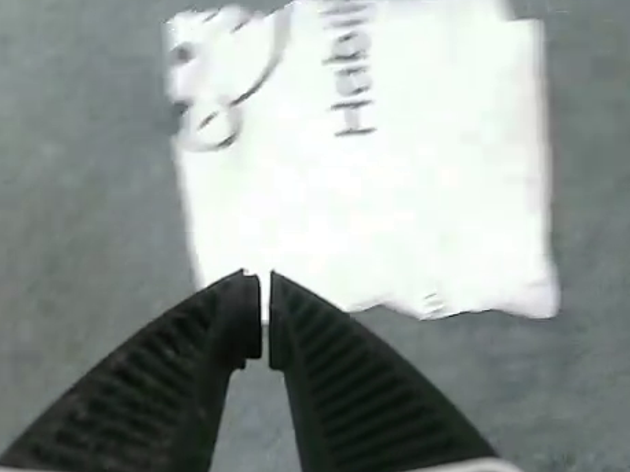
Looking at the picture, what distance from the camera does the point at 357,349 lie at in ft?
0.362

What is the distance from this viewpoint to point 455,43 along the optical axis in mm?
278

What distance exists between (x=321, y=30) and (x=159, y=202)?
0.109 m

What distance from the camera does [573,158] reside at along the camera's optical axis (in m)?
0.308

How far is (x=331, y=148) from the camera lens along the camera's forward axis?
277 millimetres

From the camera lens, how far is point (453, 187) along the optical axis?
0.922 feet

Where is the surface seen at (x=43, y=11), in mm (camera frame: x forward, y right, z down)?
(284, -127, -105)

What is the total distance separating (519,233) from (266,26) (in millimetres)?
147

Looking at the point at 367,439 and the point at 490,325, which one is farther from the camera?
the point at 490,325

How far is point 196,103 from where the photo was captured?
27.5 centimetres

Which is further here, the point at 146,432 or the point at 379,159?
the point at 379,159

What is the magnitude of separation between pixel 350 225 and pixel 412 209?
0.029m

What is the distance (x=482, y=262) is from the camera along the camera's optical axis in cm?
28.7

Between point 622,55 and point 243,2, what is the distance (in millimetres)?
187

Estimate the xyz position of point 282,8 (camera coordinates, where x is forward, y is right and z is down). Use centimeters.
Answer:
(29.5, -1.6, -10.9)

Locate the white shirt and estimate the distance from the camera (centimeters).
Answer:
(363, 157), 27.8 centimeters

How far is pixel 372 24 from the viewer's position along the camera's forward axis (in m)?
0.276
